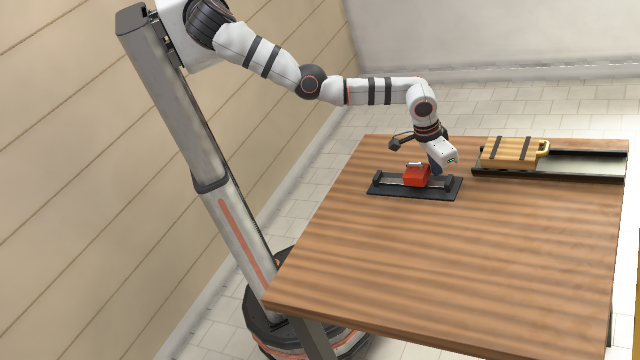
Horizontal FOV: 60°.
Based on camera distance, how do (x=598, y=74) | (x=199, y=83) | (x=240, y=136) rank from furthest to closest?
(x=598, y=74) > (x=240, y=136) > (x=199, y=83)

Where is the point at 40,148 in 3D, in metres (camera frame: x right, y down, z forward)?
(-0.880, -0.099, 1.734)

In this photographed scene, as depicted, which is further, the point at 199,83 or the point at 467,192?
the point at 199,83

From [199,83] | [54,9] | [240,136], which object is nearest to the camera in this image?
[54,9]

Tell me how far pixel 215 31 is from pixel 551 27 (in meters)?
2.210

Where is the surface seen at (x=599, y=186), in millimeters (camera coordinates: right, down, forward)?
(636, 15, 1254)

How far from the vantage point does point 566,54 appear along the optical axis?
9.578 ft

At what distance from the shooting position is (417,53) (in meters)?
3.309

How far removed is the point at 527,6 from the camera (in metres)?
2.843

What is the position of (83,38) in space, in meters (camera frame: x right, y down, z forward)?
(-0.790, -0.473, 1.839)

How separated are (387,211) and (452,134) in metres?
1.615

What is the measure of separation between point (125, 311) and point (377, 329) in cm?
125.5

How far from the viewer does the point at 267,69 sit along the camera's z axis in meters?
1.280

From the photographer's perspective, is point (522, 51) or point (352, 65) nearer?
point (522, 51)

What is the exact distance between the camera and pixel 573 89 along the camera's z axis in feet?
9.467

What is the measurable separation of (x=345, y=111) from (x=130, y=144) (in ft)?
5.452

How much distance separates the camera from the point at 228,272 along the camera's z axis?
2556 mm

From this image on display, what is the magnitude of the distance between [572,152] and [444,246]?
402 millimetres

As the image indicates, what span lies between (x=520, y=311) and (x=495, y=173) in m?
0.405

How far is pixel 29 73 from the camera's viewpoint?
168.9 cm

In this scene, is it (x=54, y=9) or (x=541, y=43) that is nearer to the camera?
(x=54, y=9)

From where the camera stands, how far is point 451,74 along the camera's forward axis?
10.689 ft

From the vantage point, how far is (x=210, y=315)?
7.865 ft
